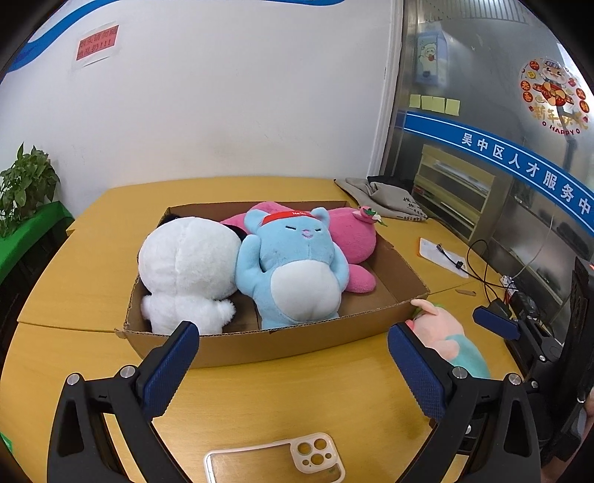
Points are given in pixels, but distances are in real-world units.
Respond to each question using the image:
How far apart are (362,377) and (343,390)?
32 mm

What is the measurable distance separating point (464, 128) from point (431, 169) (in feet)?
0.820

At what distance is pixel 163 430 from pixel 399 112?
50.15 inches

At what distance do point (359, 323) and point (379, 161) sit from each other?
37.16 inches

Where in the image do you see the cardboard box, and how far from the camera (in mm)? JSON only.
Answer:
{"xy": [259, 341], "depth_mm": 227}

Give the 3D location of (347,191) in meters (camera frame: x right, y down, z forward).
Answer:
(0.203, -0.236, 0.821)

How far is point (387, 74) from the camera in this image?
2.417 feet

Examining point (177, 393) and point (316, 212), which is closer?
point (177, 393)

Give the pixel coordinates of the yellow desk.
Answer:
(74,290)

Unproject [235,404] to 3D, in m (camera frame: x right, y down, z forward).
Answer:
(-0.066, 0.169, 0.212)

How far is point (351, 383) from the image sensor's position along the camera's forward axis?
0.252 metres

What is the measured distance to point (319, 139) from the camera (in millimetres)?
853

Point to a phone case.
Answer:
(274, 461)

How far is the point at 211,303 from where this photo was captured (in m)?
0.258

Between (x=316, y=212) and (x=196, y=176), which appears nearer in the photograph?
(x=316, y=212)

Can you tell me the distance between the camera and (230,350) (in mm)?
225

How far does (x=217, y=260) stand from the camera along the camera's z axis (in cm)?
25.8

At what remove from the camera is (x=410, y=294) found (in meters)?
0.353

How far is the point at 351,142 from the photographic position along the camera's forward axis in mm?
893

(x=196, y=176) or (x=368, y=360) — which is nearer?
(x=368, y=360)
